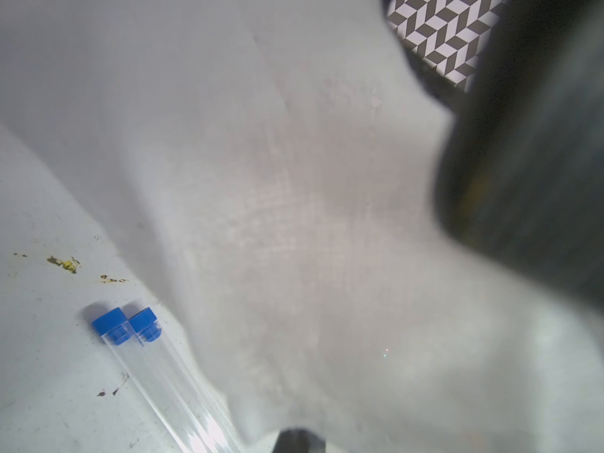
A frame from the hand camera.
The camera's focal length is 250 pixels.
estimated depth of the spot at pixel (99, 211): 7.8 inches
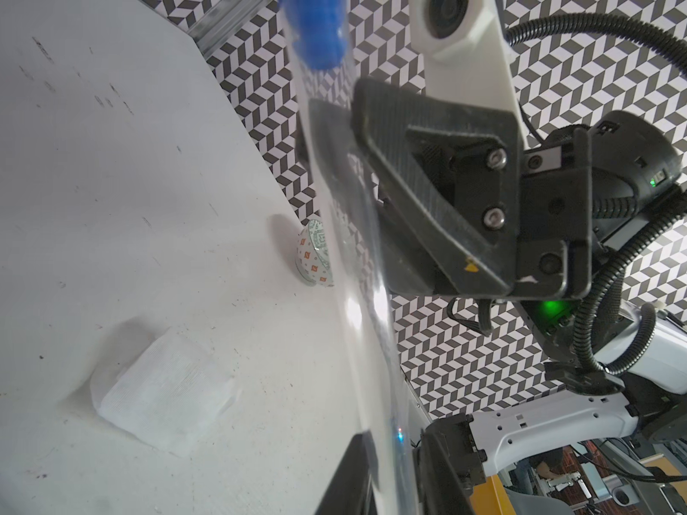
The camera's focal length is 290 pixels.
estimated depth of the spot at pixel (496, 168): 3.8 inches
